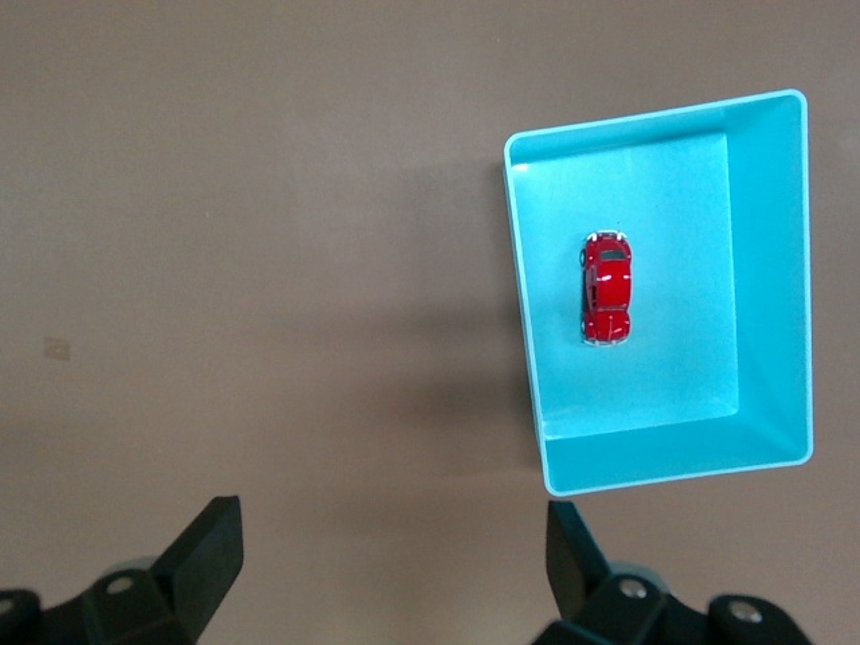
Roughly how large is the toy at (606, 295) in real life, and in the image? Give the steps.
Real size ≈ 11.4 cm
Endpoints: (606, 230), (606, 344)
Size in the image = 344 − 230 = 114 px
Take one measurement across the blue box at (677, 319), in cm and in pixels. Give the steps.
Real size ≈ 32.2 cm
Endpoints: (652, 113), (696, 476)
Size in the image = √((696 − 652)² + (476 − 113)²) = 366 px
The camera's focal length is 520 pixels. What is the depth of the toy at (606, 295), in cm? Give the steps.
Depth = focal length × real size / size in the image = 520 × 11.4 / 114 = 52.0 cm
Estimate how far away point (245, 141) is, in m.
0.52
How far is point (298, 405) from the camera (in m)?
0.57
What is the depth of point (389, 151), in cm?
52.0
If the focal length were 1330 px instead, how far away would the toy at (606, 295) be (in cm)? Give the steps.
Depth = focal length × real size / size in the image = 1330 × 11.4 / 114 = 133.0 cm
